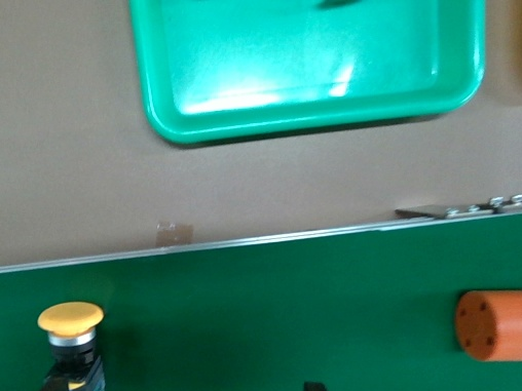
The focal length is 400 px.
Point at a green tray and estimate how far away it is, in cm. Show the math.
Location: (230, 67)
Edge pixels: (140, 71), (482, 71)
Apparent size = 482 - 140 = 342 px
Physical size ≈ 25.2 cm
Distance from the camera = focal length · physical size / apparent size = 400 · 25.2 / 342 = 29.5 cm
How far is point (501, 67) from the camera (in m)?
0.312
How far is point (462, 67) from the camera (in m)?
0.296
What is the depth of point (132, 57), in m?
0.308
